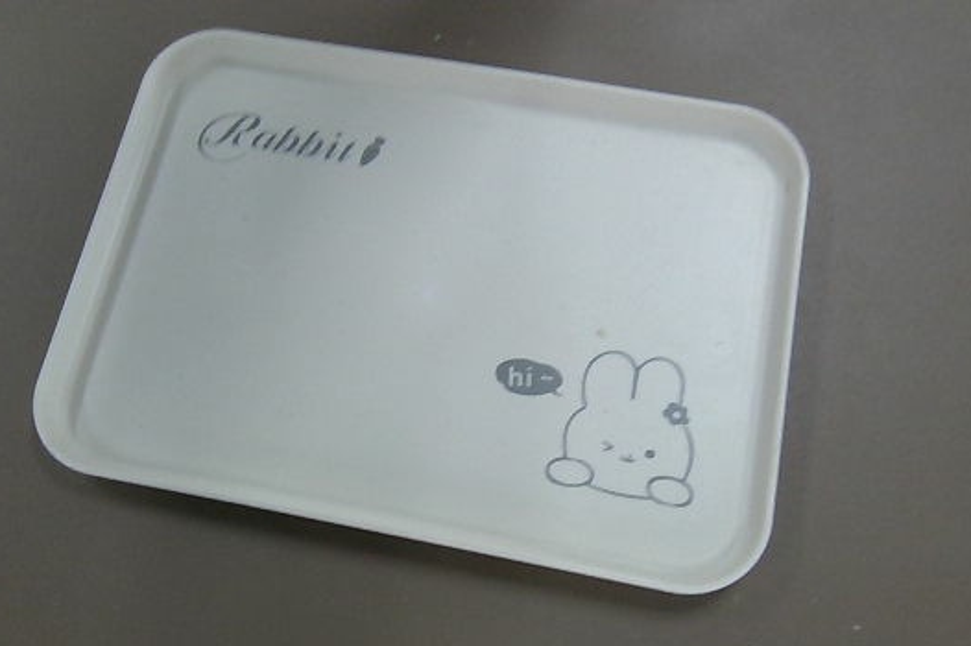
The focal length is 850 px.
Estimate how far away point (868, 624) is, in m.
0.334
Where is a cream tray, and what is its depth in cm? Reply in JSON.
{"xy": [397, 314], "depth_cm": 37.6}
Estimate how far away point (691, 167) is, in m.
0.388
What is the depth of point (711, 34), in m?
0.409
